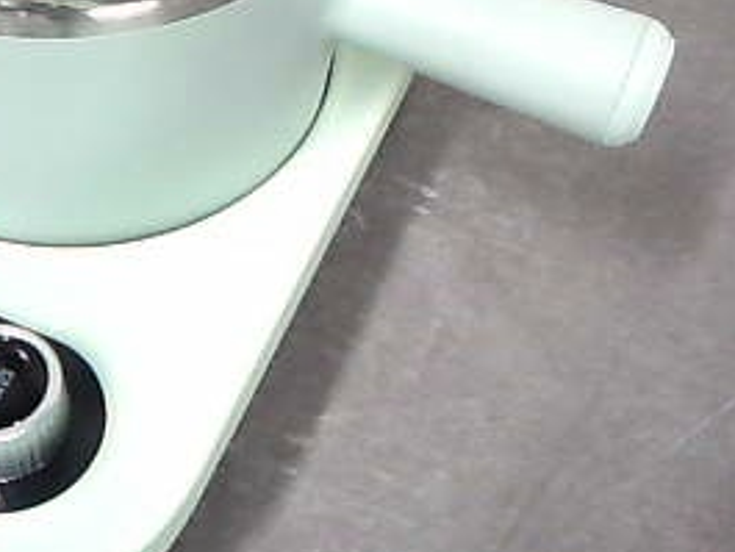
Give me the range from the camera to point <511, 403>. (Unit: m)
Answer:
~0.390 m
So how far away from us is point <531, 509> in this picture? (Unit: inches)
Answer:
~14.6 in
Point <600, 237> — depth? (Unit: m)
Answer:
~0.431 m
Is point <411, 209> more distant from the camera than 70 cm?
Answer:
nope
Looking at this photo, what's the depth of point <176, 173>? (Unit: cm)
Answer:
~32.1 cm
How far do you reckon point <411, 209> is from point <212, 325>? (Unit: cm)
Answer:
~12.1 cm
